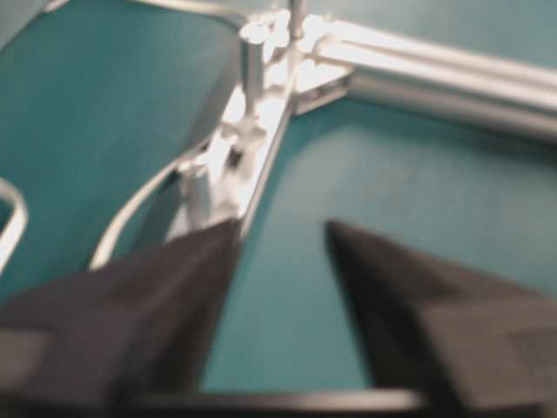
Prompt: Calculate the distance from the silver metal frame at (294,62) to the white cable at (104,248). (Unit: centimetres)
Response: Roughly 15.0 cm

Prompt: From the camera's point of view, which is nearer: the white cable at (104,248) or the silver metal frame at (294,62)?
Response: The white cable

